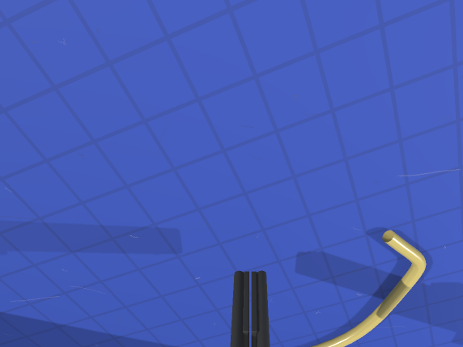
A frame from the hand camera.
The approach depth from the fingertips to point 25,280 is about 2.4 cm.
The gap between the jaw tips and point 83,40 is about 11.6 cm.
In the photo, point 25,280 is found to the left of the gripper.
